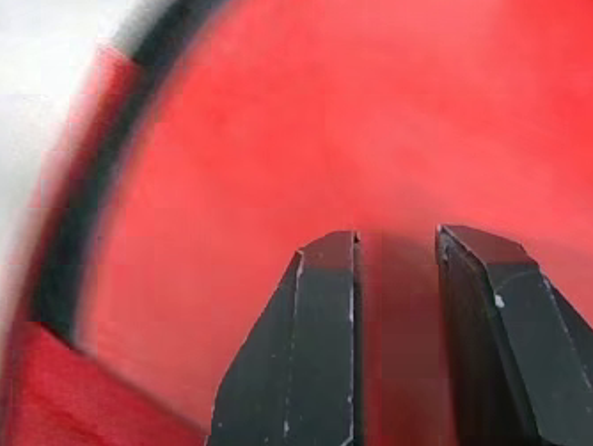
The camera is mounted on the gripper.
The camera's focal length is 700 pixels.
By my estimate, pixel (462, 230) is 9.3 centimeters from the camera.
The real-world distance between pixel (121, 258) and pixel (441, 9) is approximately 6.9 centimeters.
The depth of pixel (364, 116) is 11.6 centimeters.
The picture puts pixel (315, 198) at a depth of 11.2 centimeters.
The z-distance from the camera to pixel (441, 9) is 12.0 centimeters.
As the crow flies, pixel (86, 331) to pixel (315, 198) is 4.0 centimeters.
